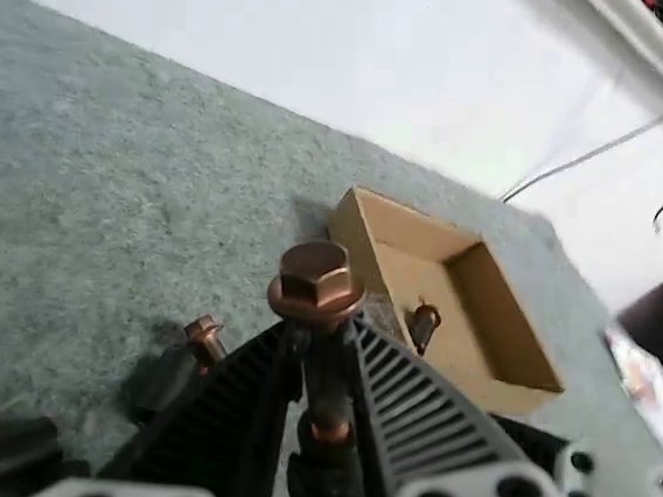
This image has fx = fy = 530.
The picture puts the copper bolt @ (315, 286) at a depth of 106 millimeters.
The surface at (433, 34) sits 478 millimeters from the camera.
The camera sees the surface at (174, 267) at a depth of 274 millimeters.
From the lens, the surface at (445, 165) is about 602 millimeters away.
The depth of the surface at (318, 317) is 110 millimeters.
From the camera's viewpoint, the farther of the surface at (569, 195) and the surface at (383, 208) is the surface at (569, 195).
